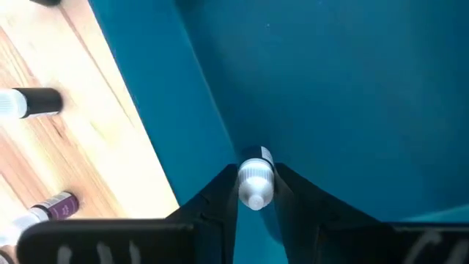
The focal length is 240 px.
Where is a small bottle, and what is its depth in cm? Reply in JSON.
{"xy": [25, 102], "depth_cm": 13.8}
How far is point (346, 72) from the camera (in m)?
0.132
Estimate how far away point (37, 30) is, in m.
0.154
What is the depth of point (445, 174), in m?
0.134
